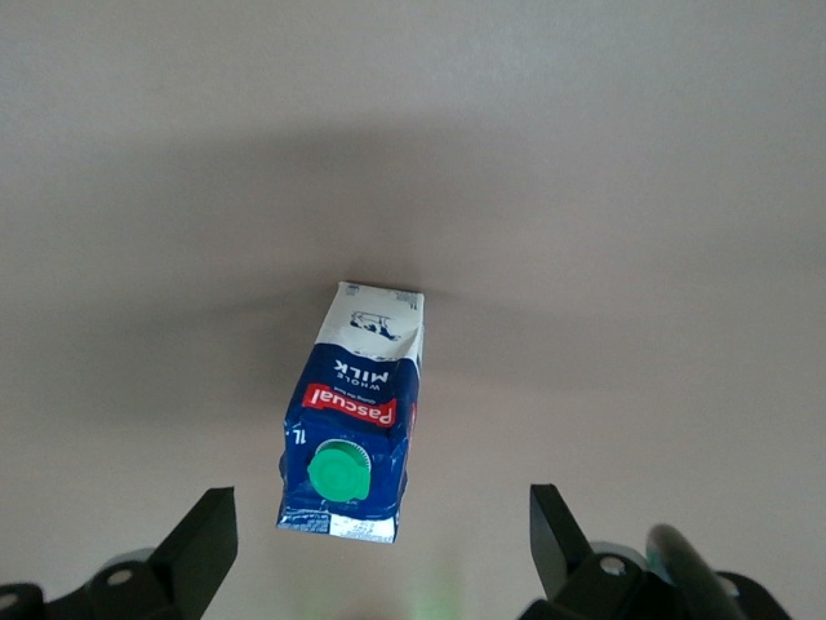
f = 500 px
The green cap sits 10.8 centimetres from the gripper's fingertips.
